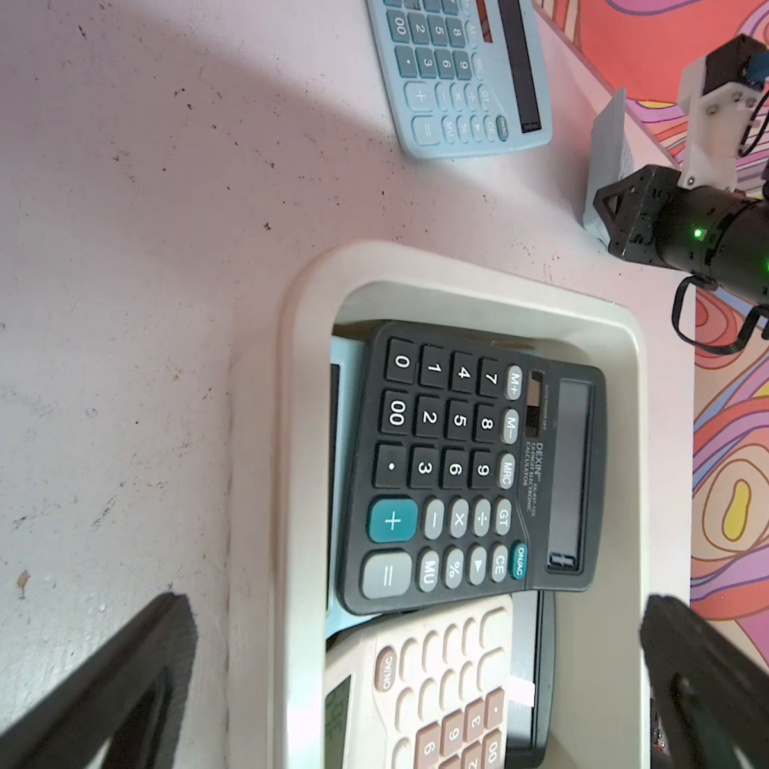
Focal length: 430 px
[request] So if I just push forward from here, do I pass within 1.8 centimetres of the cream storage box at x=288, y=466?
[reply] Nope
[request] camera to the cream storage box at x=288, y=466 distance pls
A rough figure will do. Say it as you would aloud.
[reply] Eleven centimetres
